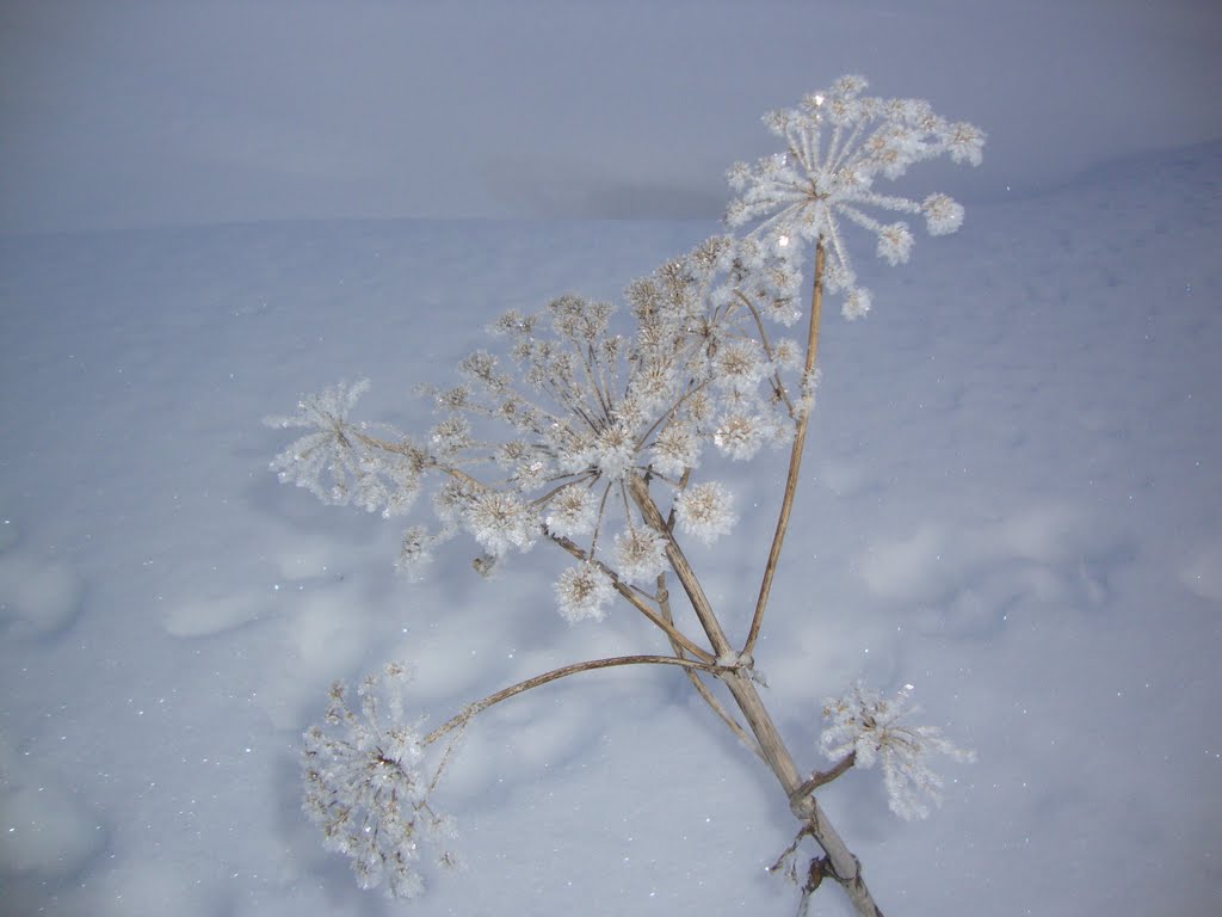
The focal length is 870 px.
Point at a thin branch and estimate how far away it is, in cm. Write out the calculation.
Pixel: (794, 454)
Endpoints: (750, 656), (822, 245)
Span in the image = sqrt((822 - 750)^2 + (656 - 245)^2) = 417 px
Real span: about 13.0 cm
Depth = focal length * real span / span in the image = 870 * 13.0 / 417 = 27.1 cm
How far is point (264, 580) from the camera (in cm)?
38.9
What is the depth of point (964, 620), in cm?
37.1
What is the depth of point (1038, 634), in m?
0.363
